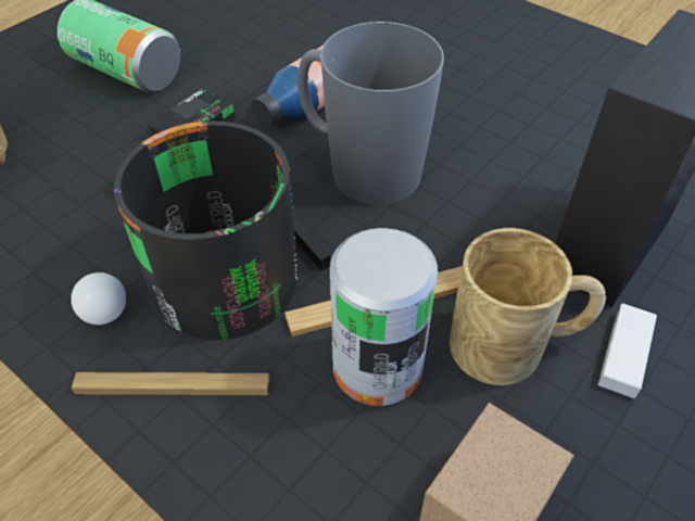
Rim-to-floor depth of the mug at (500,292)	9 cm
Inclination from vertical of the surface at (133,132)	90°
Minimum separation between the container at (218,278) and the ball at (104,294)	2 cm
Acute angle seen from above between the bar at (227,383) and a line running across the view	0°
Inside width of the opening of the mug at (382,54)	10 cm
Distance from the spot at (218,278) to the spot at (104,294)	10 cm
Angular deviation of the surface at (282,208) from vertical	0°
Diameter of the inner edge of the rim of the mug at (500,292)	7 cm
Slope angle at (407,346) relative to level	90°
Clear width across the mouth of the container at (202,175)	11 cm
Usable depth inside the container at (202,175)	11 cm
